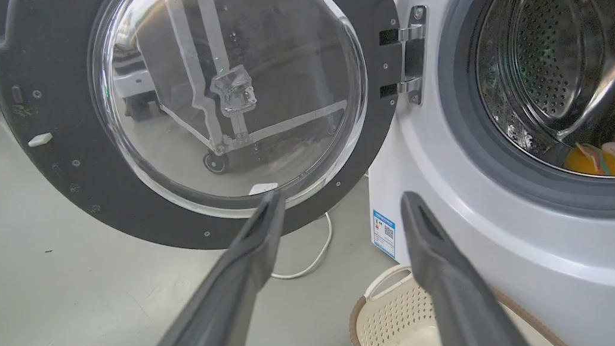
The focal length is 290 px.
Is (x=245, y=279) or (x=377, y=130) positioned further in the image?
(x=377, y=130)

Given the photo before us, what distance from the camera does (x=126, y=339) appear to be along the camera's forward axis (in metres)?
0.644

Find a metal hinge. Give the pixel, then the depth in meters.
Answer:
(410, 54), 0.424 meters

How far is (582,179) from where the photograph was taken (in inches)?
13.14

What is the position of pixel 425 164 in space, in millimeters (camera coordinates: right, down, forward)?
(204, -14, 491)

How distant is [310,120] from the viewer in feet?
1.168

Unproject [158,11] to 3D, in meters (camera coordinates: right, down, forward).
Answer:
(-0.138, -0.151, 0.286)

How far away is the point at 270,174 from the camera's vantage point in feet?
1.230

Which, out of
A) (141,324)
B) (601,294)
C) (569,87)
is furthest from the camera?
(141,324)

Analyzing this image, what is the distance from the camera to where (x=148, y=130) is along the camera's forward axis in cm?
32.6

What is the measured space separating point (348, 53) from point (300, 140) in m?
0.114

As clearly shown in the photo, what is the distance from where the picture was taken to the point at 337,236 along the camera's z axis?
818mm

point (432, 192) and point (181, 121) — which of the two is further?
point (432, 192)

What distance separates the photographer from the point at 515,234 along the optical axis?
0.395 metres

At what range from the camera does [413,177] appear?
0.514 meters

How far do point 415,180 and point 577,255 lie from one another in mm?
251

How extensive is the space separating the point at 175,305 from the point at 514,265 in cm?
71.1

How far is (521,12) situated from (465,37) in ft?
1.290
